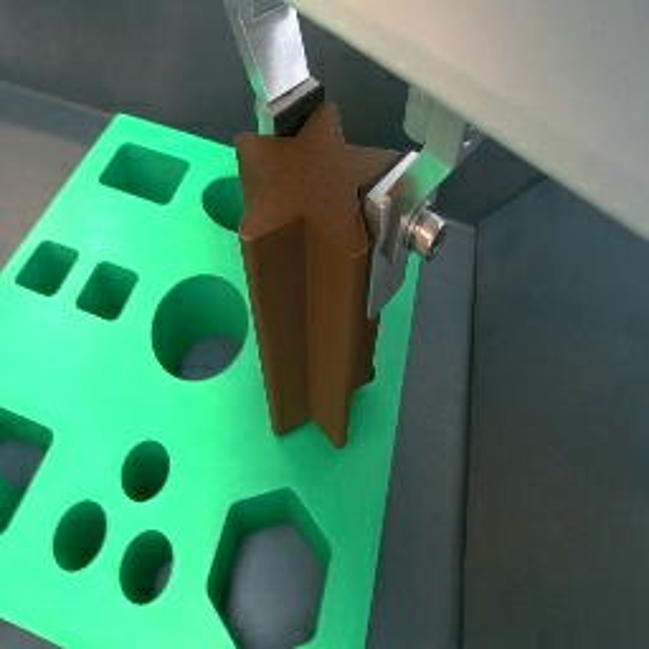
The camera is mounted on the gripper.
What depth does the camera see pixel <541, 515> at?
Answer:
That's 19.9 centimetres.
Looking at this photo, what's the depth of pixel <564, 216>?
Answer:
Depth: 26.7 centimetres.
Give the 3D distance separating pixel <26, 622> and pixel <541, 515>.
Answer:
I'd say 23.3 centimetres.
What depth does the camera see pixel <26, 622> at?
Answer:
The depth is 15.5 centimetres.
